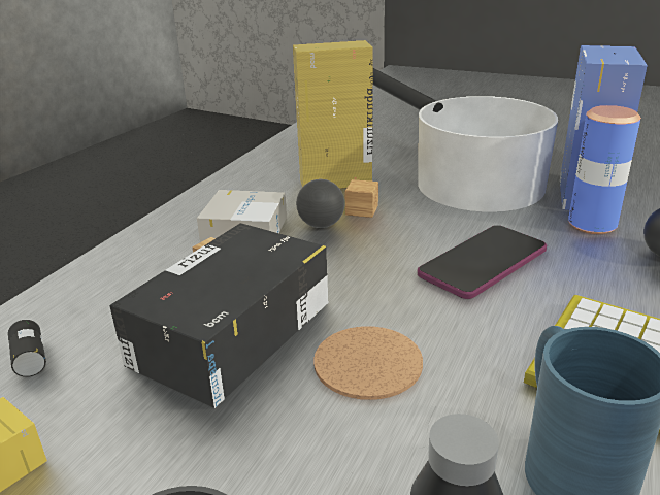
Input: What's the camera's distance to the box @ (334, 110)? A rough figure will do.
Output: 794 millimetres.
Input: The battery @ (26, 349) and the mug @ (587, 425): distance? A rough figure will do.
Output: 423 millimetres.
Input: So how far away from us is the battery @ (26, 349) in this picture? A rough figure will do.
Output: 517 millimetres.
Input: Distance from camera: which is greater, point (623, 293) or the ball @ (320, 203)?
Output: The ball @ (320, 203).
Input: Okay, point (228, 373) versus the mug @ (587, 425): which one's closer to the camera?
Output: The mug @ (587, 425).
Input: Check whether point (241, 399) lies at a greater depth than point (622, 78). Return a boolean.
Output: False
